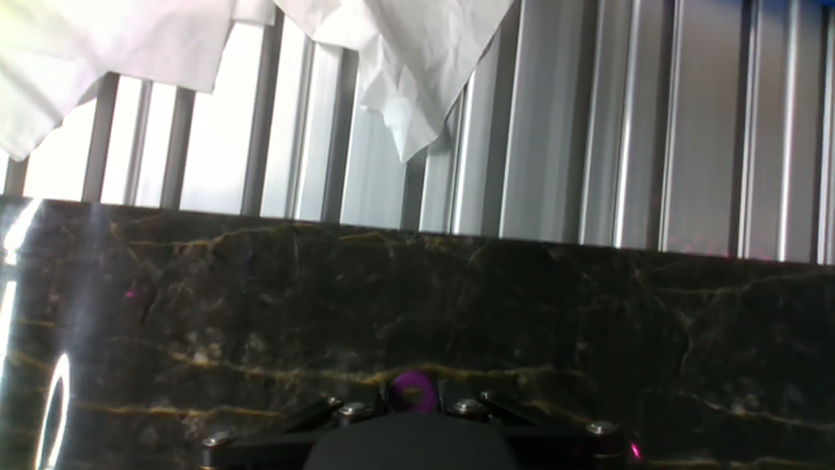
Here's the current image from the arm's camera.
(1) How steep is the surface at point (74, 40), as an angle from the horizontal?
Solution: 2 degrees
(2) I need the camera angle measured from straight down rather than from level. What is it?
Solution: 5 degrees
